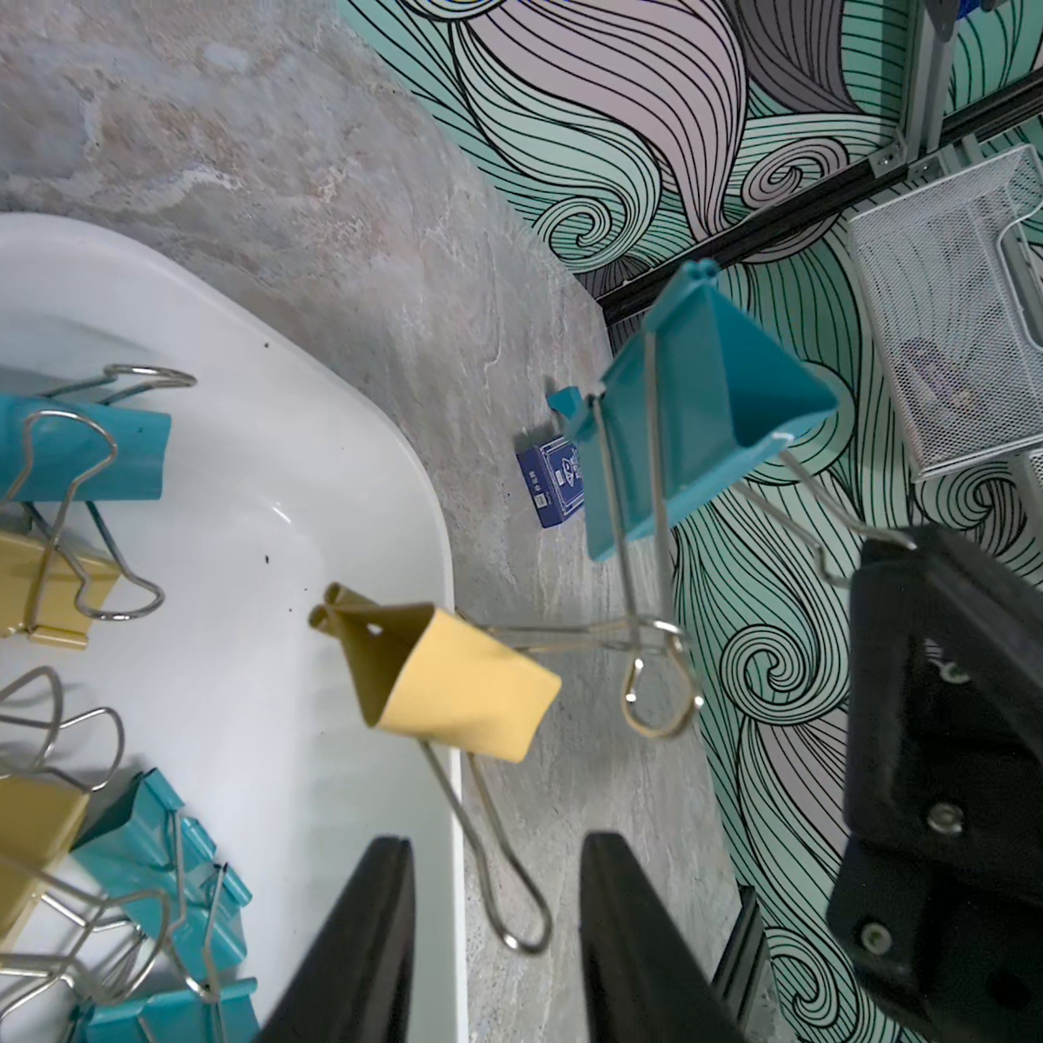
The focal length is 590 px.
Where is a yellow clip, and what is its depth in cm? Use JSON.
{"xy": [441, 682], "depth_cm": 9.3}
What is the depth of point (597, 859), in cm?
8.7
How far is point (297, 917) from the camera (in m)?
0.200
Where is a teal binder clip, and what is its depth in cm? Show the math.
Pixel: (145, 849)
Edges: (109, 807), (245, 953)
Apparent size = √((245 - 109)² + (953 - 807)²) = 200 px
Actual size ≈ 5.5 cm
Depth = focal length × actual size / apparent size = 590 × 5.5 / 200 = 16.2 cm
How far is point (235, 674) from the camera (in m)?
0.203
